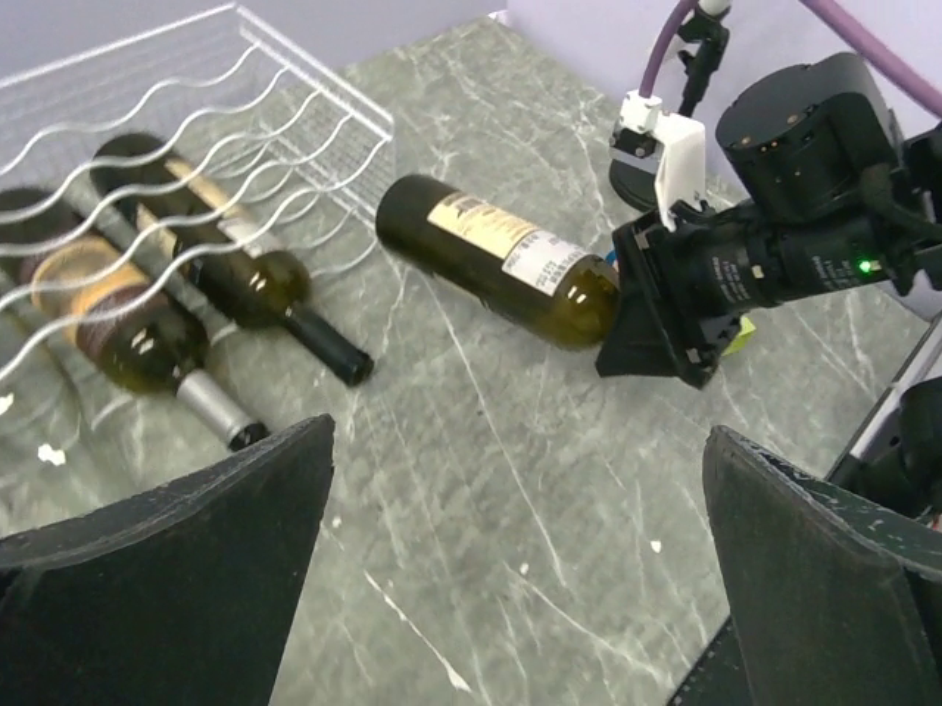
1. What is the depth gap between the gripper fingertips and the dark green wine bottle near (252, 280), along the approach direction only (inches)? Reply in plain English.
Along the gripper's pointing direction, the dark green wine bottle near (252, 280) lies ahead of the fingertips by 10.8in.
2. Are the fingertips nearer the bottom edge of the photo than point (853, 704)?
No.
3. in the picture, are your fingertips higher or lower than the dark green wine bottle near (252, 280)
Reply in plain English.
The fingertips are lower in the picture.
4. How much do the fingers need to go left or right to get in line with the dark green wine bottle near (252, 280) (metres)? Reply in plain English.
The lateral move that lines the hand up with the dark green wine bottle near (252, 280) is 0.222m to the left.
